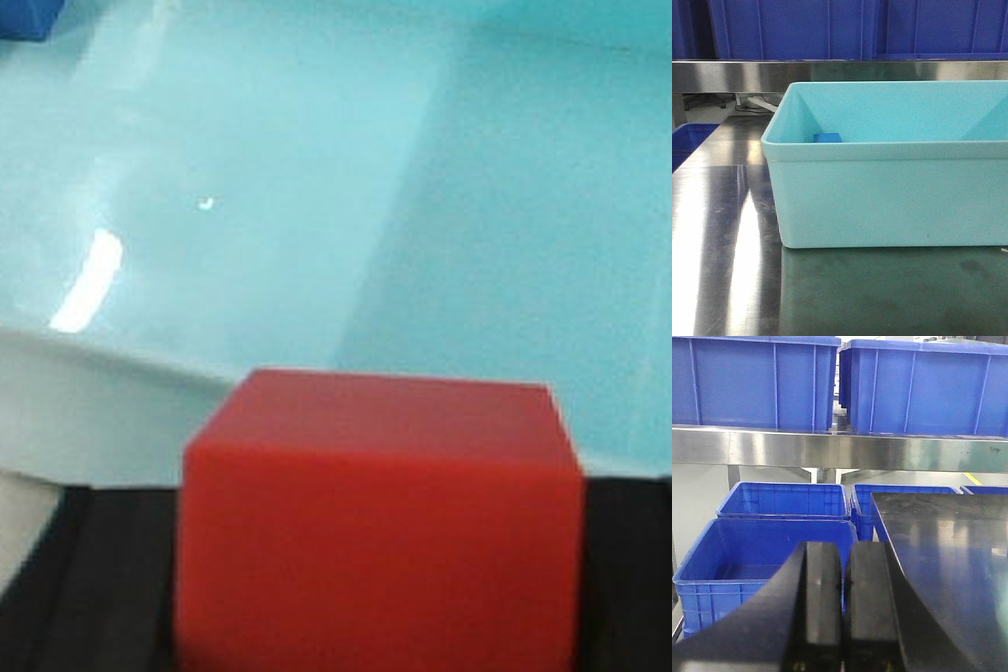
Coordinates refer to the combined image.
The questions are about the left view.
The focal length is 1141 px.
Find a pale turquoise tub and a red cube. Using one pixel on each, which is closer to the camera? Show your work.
Pale turquoise tub: pixel (257, 171), depth ~ 39.6 cm
Red cube: pixel (379, 597), depth ~ 9.4 cm
Depths: 9.4 < 39.6
Closer to the camera: red cube
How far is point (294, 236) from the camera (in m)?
0.378
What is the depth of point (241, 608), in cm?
9.4
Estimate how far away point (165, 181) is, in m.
0.394
